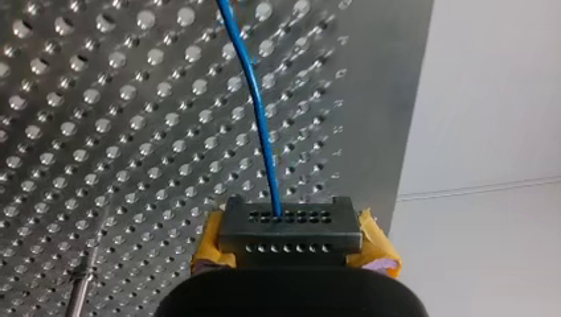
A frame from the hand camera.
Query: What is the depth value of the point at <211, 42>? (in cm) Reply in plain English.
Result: The point at <211, 42> sits 21.4cm from the camera.
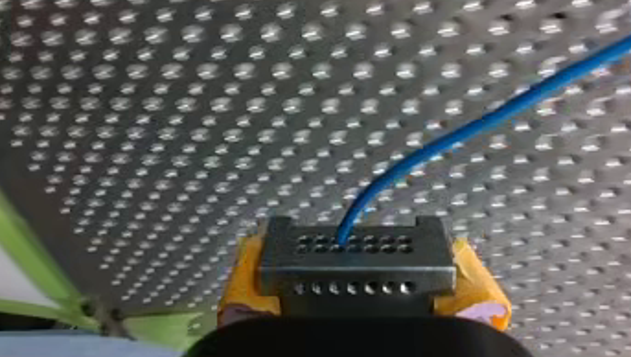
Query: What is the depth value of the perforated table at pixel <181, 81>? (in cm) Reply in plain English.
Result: The perforated table at pixel <181, 81> sits 28.7cm from the camera.
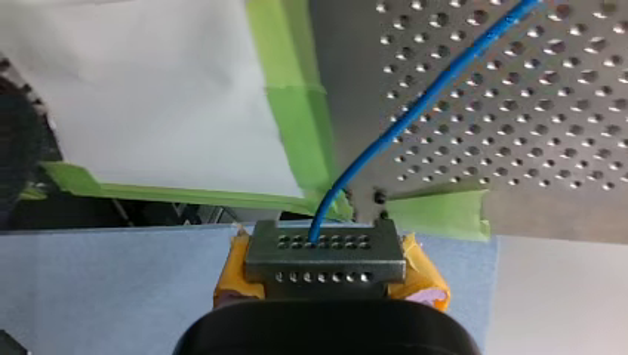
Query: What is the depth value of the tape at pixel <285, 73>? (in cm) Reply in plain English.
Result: The tape at pixel <285, 73> sits 30.1cm from the camera.
